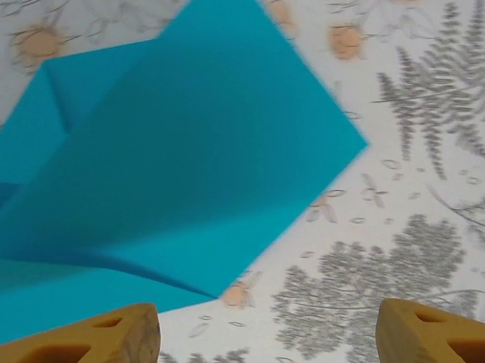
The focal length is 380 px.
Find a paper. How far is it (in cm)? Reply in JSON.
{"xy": [163, 156], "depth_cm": 12.1}
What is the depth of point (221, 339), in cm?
17.7
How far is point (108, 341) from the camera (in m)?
0.072
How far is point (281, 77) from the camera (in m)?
0.124
